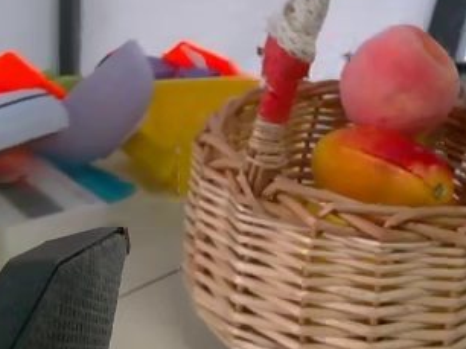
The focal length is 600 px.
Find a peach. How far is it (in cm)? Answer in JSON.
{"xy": [401, 80], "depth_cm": 33.4}
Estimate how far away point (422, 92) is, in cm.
33.4
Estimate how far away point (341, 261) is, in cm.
25.8
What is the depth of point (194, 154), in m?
0.309
